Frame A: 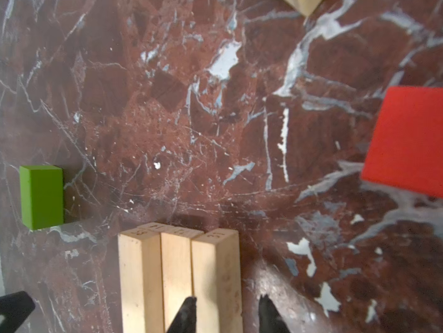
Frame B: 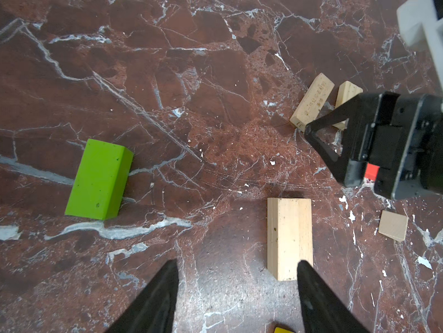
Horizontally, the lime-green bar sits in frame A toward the left.
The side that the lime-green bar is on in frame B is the left.
